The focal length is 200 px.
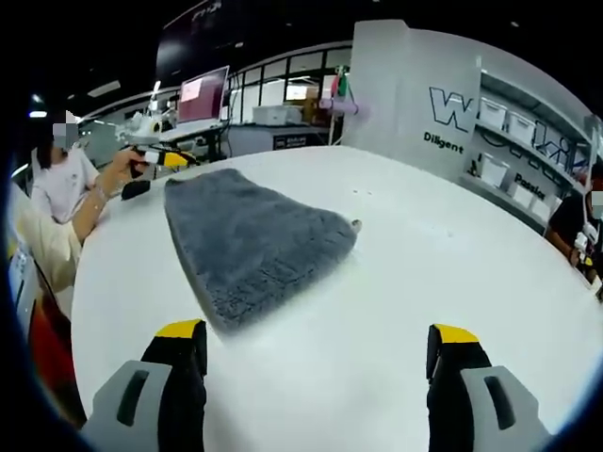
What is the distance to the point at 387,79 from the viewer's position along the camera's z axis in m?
1.848

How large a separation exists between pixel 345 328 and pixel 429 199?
0.469 m

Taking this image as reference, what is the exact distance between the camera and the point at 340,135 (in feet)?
8.406

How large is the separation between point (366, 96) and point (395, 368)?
112.17 inches

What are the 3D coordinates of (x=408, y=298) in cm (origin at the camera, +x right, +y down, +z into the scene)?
(10.8, 7.3, 19.9)

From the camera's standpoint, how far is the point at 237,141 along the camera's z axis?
2.403 m

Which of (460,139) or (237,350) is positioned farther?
(460,139)

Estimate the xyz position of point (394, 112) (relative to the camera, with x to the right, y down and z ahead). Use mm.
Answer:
(1040, -1557, 2033)

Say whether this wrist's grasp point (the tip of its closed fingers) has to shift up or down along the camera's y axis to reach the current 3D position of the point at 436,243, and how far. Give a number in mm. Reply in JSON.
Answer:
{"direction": "up", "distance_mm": 40}

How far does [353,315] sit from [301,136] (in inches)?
97.81

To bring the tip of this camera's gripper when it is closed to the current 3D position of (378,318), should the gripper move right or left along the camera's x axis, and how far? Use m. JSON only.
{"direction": "right", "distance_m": 0.054}

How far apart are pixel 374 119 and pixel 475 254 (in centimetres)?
252.5

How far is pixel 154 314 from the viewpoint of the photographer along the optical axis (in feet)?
0.476

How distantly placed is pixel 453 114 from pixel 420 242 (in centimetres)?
247.4

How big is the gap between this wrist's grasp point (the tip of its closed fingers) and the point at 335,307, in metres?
0.063

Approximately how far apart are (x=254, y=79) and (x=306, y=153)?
5.428 meters

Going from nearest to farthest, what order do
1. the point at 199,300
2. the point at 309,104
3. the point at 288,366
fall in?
1. the point at 288,366
2. the point at 199,300
3. the point at 309,104

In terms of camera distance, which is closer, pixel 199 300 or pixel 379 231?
pixel 199 300

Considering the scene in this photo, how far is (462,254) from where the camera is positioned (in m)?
0.276

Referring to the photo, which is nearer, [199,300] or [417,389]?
[417,389]

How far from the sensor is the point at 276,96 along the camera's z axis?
12.926 ft

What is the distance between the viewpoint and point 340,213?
1.151 feet

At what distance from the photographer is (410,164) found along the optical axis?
2257 millimetres

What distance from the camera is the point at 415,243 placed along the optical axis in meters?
0.292

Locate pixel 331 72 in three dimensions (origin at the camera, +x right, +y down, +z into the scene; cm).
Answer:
(35.5, -310.2, 284.4)

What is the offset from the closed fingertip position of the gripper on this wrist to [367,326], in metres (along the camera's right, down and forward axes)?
(0.041, 0.031, 0.042)

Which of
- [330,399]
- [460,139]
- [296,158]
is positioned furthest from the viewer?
[460,139]
